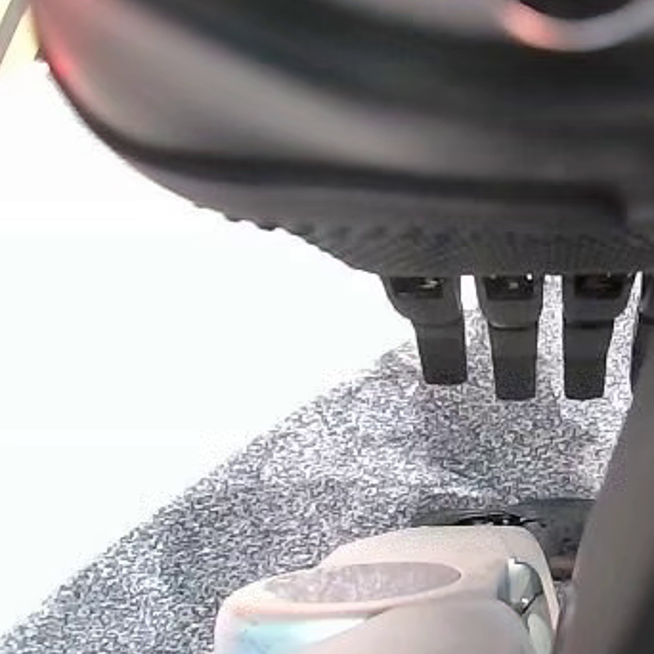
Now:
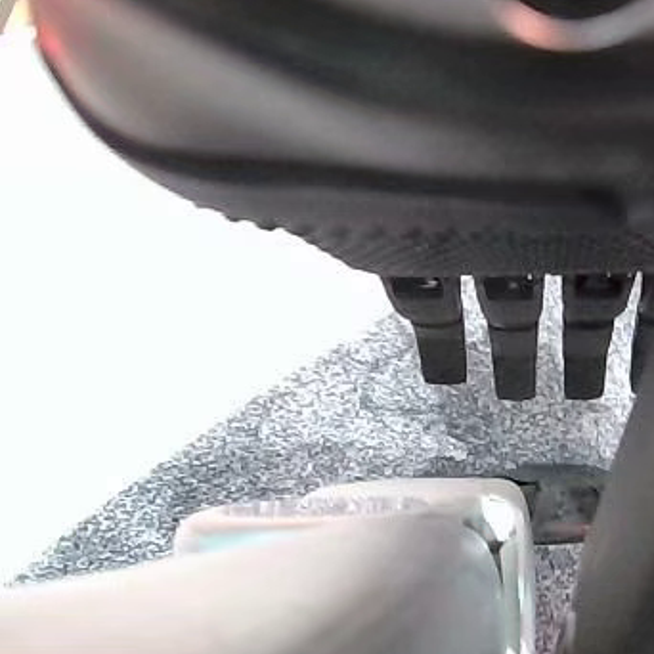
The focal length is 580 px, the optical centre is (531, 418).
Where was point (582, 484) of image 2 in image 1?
[585, 518]
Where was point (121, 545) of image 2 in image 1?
[122, 593]
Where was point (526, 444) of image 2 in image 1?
[529, 478]
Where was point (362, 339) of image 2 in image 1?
[363, 377]
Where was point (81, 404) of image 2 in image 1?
[79, 450]
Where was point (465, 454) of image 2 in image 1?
[468, 489]
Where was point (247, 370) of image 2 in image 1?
[248, 411]
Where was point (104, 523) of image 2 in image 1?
[104, 570]
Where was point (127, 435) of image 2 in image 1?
[126, 480]
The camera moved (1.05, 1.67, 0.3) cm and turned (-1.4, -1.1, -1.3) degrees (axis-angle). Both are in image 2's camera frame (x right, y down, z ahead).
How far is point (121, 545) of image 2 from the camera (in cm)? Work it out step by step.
Same point in image 1: (122, 593)
Lens distortion: small
Corrected for the turn = (122, 593) rotated by (1.4, 1.1, 1.3) degrees = (138, 566)
Shift in y = 566 − 545 = 21 px
Pixels from centre = 566 − 418 = 148 px
Depth = (focal length × move down − pixels from centre × move ahead) ÷ shift = (580 × 1.67 − 148 × 0.3) ÷ 21 = (968.6 − 44.4) ÷ 21 = 924.2 ÷ 21 = 44.0 cm
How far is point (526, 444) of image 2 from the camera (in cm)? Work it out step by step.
Same point in image 1: (529, 478)
Lens distortion: small
Corrected for the turn = (529, 478) rotated by (1.4, 1.1, 1.3) degrees = (539, 464)
Shift in y = 464 − 444 = 20 px
Pixels from centre = 464 − 418 = 46 px
Depth = (focal length × move down − pixels from centre × move ahead) ÷ shift = (580 × 1.67 − 46 × 0.3) ÷ 20 = (968.6 − 13.8) ÷ 20 = 954.8 ÷ 20 = 47.7 cm
